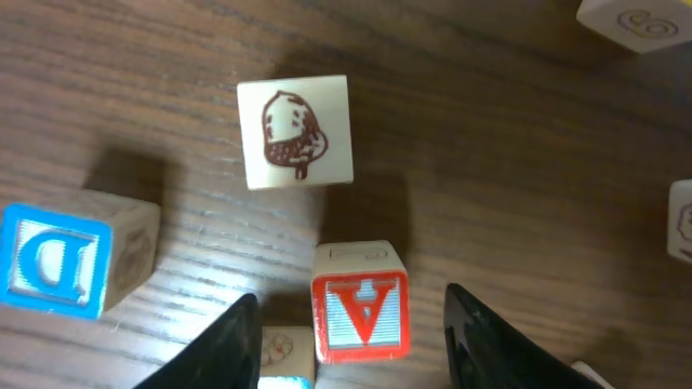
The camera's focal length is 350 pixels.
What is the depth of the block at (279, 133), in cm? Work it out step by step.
Actual span ≈ 2.9 cm
Edges: (242, 136), (349, 128)
Apparent span = √((349 − 242)² + (136 − 128)²) = 107 px
Distance = focal length × actual span ÷ apparent span = 350 × 2.9 ÷ 107 = 9.5 cm
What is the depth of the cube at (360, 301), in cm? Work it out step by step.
Actual span ≈ 3.9 cm
Edges: (357, 242), (364, 361)
Apparent span = √((364 − 357)² + (361 − 242)²) = 119 px
Distance = focal length × actual span ÷ apparent span = 350 × 3.9 ÷ 119 = 11.5 cm
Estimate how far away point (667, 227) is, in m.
0.138
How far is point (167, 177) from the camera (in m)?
0.127
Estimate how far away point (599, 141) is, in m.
0.132
